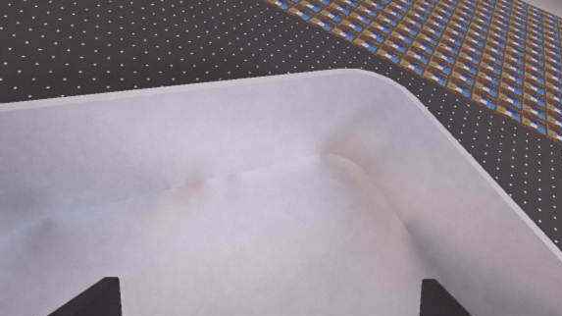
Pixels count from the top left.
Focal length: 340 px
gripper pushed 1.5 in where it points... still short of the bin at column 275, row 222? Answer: yes
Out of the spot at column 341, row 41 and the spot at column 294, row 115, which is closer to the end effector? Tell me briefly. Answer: My pick is the spot at column 294, row 115.
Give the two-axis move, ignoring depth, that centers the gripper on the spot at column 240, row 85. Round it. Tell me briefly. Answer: Translate 1 in left and 3 in up.
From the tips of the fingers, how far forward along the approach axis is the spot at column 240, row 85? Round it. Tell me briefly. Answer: About 3 in, forward only.
